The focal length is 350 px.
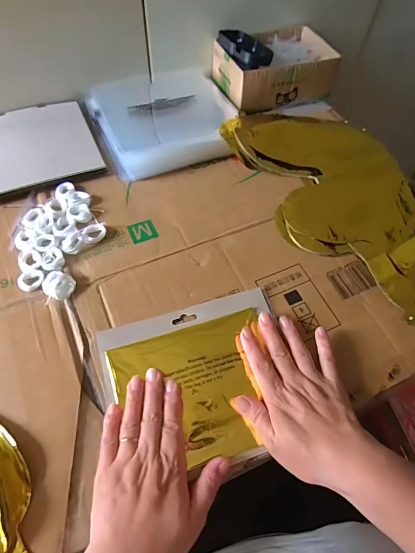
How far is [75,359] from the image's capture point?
1.217 ft

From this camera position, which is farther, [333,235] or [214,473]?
[333,235]

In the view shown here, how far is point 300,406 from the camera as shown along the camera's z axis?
0.326 metres

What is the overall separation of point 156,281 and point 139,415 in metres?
0.153

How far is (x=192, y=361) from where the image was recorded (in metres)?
0.369

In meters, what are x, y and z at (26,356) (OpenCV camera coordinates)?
(-0.189, 0.084, 0.369)

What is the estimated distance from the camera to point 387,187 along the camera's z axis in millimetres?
508

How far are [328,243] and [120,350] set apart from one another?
0.959ft

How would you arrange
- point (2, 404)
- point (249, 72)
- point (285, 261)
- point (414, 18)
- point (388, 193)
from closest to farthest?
point (2, 404) < point (285, 261) < point (388, 193) < point (249, 72) < point (414, 18)

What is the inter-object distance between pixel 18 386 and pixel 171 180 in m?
0.332

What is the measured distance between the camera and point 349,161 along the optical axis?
538mm

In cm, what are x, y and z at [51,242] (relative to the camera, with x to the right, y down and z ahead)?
(-19.3, -4.2, 43.5)

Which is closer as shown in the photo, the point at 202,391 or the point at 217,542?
the point at 202,391

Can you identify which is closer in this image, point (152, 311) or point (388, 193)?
point (152, 311)

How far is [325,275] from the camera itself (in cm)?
43.9

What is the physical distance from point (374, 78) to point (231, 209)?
1.256 metres

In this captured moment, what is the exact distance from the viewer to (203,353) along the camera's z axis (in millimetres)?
373

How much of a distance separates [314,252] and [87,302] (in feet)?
0.934

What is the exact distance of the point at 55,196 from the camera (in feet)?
1.587

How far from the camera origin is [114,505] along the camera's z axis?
283 millimetres

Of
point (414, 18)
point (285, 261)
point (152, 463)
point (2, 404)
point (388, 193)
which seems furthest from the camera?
point (414, 18)

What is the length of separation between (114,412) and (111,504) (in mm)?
78

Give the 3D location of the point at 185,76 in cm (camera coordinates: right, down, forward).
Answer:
(-4.2, -37.3, 65.8)
